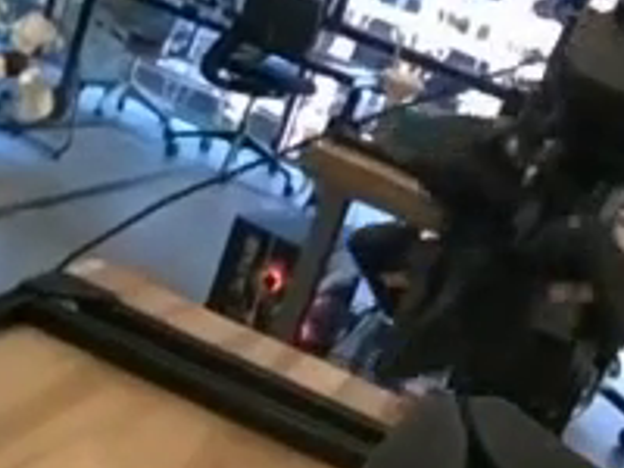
### In this picture, how far from the camera is the surface at 382,76? Give it in metres.
4.68 meters.

### At what distance from the camera does the surface at 145,23 appear? Give it in metres.
4.86 meters.

### How much distance separates the camera from the surface at 316,463? Give it in metres.
0.74 meters.

### Does the surface at 201,48 or the surface at 475,210 sit farther from the camera?
The surface at 201,48.

### Tell me the distance between the camera and the surface at 388,39. Give it in metres.
4.67 meters.

### What depth would a depth sensor at the camera report for the surface at 603,26? Give it in metres.
0.53 meters.

